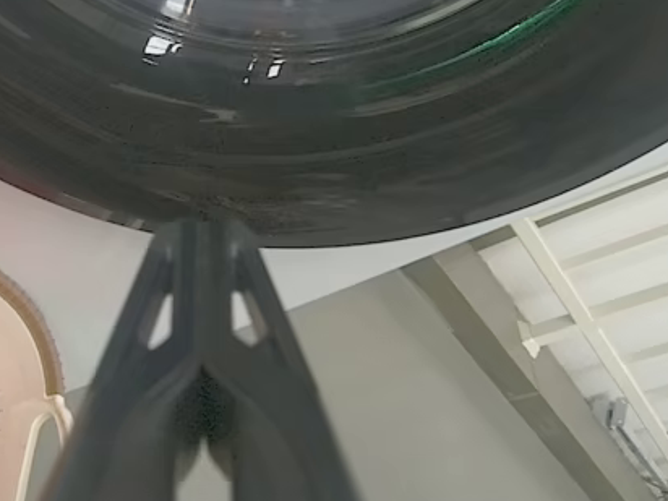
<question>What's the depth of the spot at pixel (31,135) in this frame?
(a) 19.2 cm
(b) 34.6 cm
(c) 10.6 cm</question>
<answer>(b) 34.6 cm</answer>
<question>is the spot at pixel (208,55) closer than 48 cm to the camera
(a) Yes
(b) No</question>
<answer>(a) Yes</answer>
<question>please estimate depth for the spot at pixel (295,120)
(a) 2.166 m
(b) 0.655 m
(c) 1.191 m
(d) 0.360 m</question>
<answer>(d) 0.360 m</answer>
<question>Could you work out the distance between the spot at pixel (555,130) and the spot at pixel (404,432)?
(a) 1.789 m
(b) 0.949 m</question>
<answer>(b) 0.949 m</answer>
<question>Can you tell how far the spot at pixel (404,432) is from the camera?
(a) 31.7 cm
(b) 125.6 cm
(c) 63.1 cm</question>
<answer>(b) 125.6 cm</answer>
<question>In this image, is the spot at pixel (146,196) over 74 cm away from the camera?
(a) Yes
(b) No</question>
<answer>(b) No</answer>
